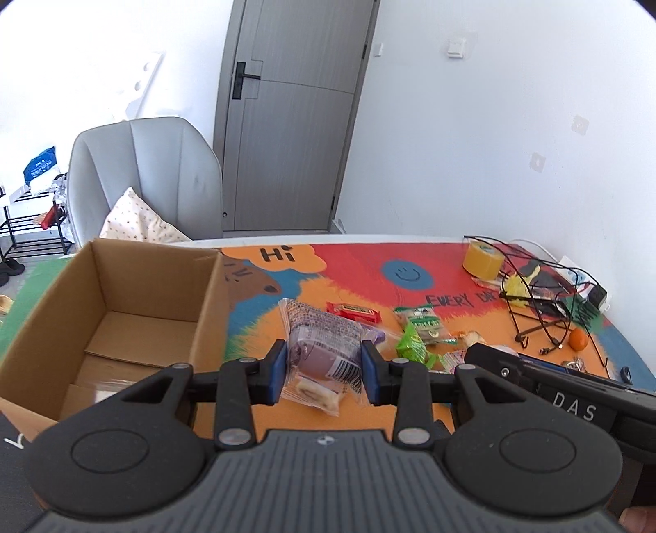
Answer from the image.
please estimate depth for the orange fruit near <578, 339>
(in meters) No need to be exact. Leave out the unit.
0.38

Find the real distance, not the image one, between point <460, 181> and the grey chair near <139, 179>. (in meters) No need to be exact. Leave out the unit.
1.07

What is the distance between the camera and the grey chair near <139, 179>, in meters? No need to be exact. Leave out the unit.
0.69

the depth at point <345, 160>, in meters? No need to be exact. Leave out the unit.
1.89

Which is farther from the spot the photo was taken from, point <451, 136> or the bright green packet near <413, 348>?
point <451, 136>

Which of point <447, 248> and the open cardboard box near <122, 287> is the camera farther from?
point <447, 248>

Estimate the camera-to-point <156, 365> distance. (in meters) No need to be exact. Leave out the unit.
0.25

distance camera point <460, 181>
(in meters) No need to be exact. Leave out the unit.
1.03

